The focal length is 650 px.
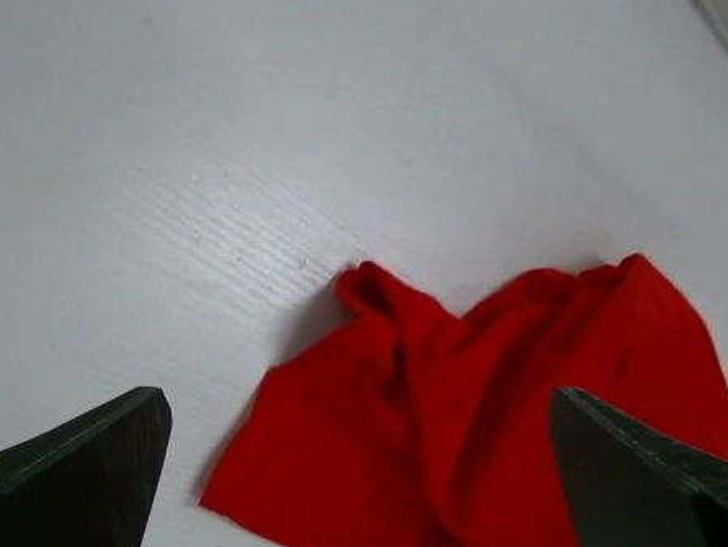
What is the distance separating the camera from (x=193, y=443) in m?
0.304

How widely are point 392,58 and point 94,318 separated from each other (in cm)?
21.3

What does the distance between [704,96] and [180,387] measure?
0.478 meters

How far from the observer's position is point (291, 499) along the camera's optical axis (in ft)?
1.060

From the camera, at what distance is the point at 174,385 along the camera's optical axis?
11.86 inches

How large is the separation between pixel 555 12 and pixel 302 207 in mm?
239

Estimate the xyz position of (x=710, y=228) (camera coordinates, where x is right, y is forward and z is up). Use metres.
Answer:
(0.289, 0.533, 0.037)

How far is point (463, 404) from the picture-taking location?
338mm

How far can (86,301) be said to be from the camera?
11.19 inches

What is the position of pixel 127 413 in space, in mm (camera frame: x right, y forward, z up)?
(-47, 127, -28)

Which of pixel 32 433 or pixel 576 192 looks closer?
pixel 32 433

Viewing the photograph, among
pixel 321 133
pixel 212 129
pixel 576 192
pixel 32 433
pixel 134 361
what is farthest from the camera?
pixel 576 192

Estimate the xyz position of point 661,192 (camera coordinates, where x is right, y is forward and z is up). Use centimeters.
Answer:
(23.0, 50.0, 6.2)

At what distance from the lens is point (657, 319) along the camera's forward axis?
1.282ft

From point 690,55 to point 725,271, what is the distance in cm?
18.0

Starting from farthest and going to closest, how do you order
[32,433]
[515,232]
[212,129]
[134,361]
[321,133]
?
[515,232], [321,133], [212,129], [134,361], [32,433]

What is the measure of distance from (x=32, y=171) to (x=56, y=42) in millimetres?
57

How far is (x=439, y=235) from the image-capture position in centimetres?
38.6

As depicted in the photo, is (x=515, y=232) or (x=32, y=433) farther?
(x=515, y=232)

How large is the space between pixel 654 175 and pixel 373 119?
254mm

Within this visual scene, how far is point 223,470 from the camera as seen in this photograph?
30.5 centimetres

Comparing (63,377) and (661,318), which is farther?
(661,318)

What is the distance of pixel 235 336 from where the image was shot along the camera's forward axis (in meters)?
0.318
